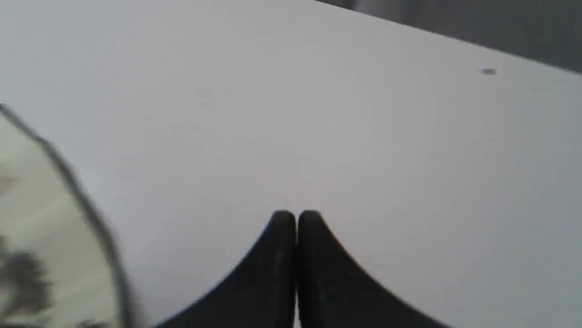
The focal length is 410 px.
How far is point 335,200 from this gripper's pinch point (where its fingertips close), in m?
0.13

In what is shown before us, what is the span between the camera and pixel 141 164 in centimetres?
25.3

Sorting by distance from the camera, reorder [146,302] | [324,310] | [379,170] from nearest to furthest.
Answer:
1. [324,310]
2. [146,302]
3. [379,170]

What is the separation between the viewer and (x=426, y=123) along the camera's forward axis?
283 millimetres

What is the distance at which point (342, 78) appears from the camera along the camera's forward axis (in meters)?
0.31

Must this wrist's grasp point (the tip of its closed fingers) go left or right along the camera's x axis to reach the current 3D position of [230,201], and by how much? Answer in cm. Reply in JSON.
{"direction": "left", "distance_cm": 3.8}

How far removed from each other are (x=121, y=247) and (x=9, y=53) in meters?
0.19

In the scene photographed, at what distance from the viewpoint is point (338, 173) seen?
0.26 m

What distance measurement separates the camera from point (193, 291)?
212 millimetres

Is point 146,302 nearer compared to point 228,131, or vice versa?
point 146,302

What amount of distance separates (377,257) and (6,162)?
0.22m

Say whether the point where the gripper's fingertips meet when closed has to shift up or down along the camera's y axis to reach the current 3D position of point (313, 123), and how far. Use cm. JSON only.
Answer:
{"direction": "up", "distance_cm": 4.1}

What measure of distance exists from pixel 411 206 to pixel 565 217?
92mm

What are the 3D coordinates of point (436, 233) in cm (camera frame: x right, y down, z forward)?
(8.1, 5.4, 23.8)

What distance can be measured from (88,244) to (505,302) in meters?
0.22

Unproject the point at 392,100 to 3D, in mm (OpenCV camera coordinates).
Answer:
(69, -28, 294)

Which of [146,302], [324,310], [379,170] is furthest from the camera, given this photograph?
[379,170]

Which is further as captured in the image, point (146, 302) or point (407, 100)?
point (407, 100)

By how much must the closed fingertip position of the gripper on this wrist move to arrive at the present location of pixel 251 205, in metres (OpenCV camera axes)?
(-0.026, 0.009, 0.121)

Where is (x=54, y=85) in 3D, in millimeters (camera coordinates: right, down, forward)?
(-168, -38, 289)

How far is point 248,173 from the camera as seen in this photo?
254mm

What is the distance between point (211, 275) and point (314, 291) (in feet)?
0.52

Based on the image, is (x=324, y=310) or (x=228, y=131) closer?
(x=324, y=310)

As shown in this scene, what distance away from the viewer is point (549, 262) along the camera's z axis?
23.2cm

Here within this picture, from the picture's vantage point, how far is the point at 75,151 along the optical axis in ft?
0.84

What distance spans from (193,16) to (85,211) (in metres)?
0.18

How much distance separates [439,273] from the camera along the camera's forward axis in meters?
0.23
